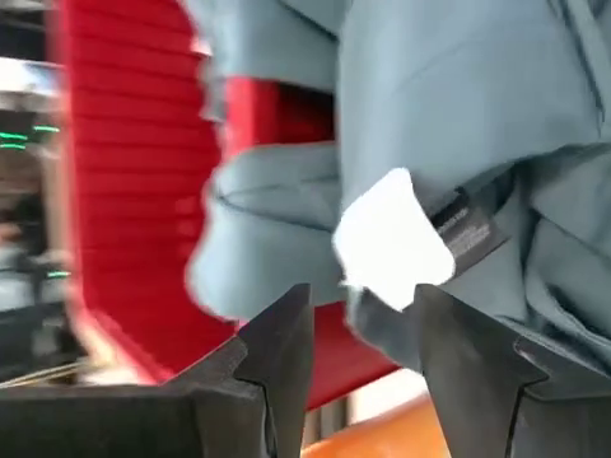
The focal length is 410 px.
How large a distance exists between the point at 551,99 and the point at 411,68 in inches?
1.67

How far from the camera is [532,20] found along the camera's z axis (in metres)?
0.115

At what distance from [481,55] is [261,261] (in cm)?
10.9

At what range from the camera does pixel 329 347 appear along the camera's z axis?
0.233 meters

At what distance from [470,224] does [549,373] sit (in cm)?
7.4

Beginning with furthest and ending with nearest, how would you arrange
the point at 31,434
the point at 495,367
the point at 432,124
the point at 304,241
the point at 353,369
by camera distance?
the point at 353,369, the point at 304,241, the point at 432,124, the point at 495,367, the point at 31,434

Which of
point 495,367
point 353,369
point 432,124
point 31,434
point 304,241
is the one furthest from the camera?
point 353,369

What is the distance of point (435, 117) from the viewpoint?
0.122 metres

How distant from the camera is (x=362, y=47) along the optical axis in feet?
0.455

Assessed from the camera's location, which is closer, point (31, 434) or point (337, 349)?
point (31, 434)

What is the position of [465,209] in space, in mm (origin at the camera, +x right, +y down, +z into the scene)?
(50, -6, 128)

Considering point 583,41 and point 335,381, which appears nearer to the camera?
point 583,41

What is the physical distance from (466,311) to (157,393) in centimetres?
6.7

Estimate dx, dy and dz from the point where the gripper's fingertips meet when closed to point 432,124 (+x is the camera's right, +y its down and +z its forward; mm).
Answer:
(23, -52, 14)

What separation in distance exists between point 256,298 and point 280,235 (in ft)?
0.094

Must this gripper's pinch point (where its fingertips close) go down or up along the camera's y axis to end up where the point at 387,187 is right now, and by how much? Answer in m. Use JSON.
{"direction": "up", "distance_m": 0.032}

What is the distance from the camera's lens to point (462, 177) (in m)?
0.121

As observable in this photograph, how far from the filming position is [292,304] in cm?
9.1

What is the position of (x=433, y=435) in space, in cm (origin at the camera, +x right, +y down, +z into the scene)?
(8.6, 13.8, 26.9)

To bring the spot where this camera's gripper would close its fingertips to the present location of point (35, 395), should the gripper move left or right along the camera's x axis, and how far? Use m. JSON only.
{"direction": "left", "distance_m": 0.039}

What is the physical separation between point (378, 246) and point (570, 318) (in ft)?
0.329

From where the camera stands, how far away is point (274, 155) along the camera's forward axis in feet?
0.547

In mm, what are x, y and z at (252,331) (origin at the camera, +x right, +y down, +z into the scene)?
(-10, 19, 78)

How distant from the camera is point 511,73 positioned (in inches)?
4.60

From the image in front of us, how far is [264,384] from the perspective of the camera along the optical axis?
5.9 cm

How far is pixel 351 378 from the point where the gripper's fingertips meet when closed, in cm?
15.6

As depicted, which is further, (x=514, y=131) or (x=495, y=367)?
(x=514, y=131)
